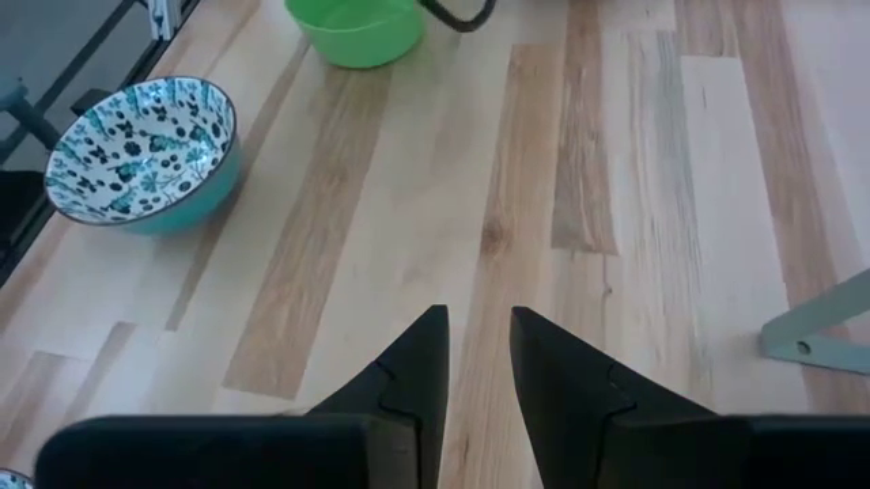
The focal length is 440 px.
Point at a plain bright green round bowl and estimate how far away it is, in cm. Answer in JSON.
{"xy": [363, 31], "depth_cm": 32.8}
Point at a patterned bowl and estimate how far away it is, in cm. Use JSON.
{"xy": [143, 160], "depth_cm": 31.8}
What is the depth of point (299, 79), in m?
0.372
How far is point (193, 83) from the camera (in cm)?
29.9
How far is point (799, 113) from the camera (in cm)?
30.2
